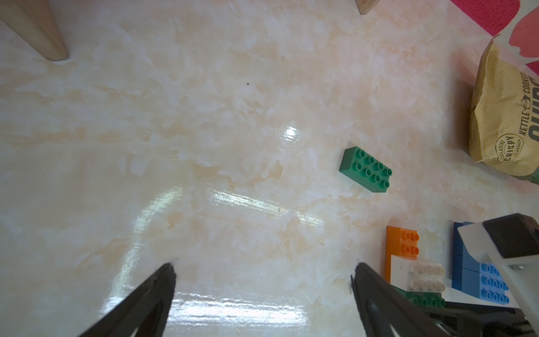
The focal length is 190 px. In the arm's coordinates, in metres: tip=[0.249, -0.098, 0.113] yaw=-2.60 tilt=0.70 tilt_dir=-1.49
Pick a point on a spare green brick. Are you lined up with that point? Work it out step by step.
Spare green brick: pixel (365, 170)
Going straight down, the gripper lands at: (230, 234)
Error right in the picture ≈ 0.161 m
Error up in the picture ≈ 0.064 m
Picture right, in the arm's axes = (cos(yaw), sin(yaw)) = (cos(-2.60), sin(-2.60)) = (-0.857, -0.516)
Picture up, in the arm's axes = (-sin(yaw), cos(yaw)) = (0.516, -0.857)
Move = error right × picture right + error up × picture up = 0.161 × (-0.857, -0.516) + 0.064 × (0.516, -0.857) = (-0.105, -0.138) m
New position = tip + move = (0.249, -0.098) + (-0.105, -0.138) = (0.144, -0.236) m
Distance to move = √((-0.105)² + (-0.138)²) = 0.173 m
Lined up (within 0.02 m)? 0.173 ≥ 0.02, so no
